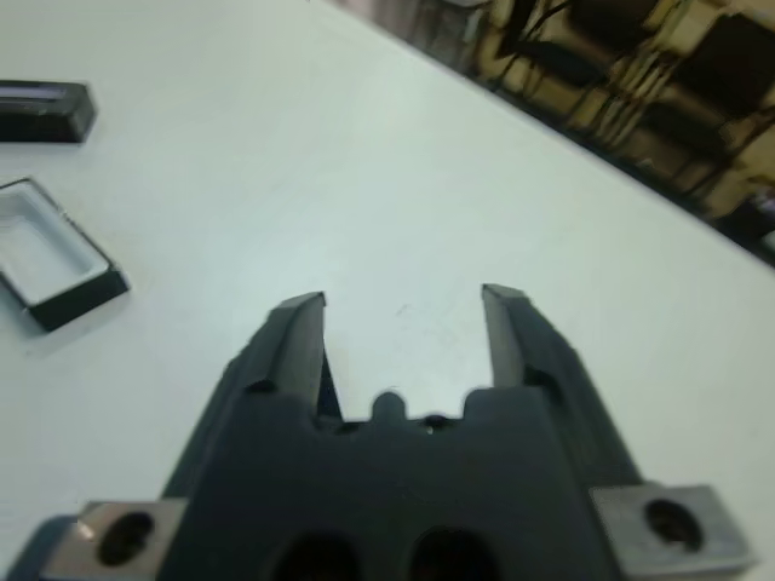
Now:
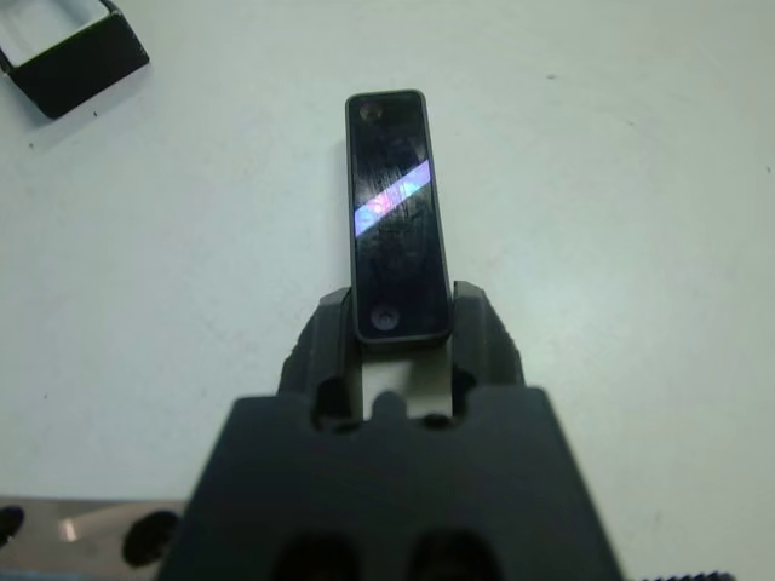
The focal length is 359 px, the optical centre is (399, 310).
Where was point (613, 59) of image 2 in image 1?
[431, 301]
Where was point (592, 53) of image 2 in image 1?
[420, 297]
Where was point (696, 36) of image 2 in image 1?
[476, 284]
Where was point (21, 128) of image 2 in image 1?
[19, 340]
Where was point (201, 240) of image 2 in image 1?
[176, 429]
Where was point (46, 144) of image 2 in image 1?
[42, 353]
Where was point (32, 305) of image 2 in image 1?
[40, 486]
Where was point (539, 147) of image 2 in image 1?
[391, 357]
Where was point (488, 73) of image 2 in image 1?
[363, 309]
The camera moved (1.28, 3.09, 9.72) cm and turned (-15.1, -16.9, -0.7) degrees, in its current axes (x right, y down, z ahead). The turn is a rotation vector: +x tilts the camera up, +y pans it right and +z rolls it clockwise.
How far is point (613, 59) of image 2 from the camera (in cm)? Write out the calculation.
In image 1: (431, 301)
Lens distortion: small
With the camera's turn undone = (431, 301) rotated by (15.1, 16.9, 0.7) degrees = (550, 199)
Shift in y = 199 - 59 = 140 px
Pixels from centre = 199 - 310 = -111 px
Depth = (focal length * move down - pixels from centre * move ahead) / shift = (359 * 3.09 - (-111) * 9.72) / 140 = (1109.31 - (-1078.92)) / 140 = 2188.23 / 140 = 15.6 cm
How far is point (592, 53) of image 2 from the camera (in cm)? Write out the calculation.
In image 1: (420, 297)
Lens distortion: small
With the camera's turn undone = (420, 297) rotated by (15.1, 16.9, 0.7) degrees = (537, 195)
Shift in y = 195 - 53 = 142 px
Pixels from centre = 195 - 310 = -115 px
Depth = (focal length * move down - pixels from centre * move ahead) / shift = (359 * 3.09 - (-115) * 9.72) / 142 = (1109.31 - (-1117.8)) / 142 = 2227.11 / 142 = 15.7 cm
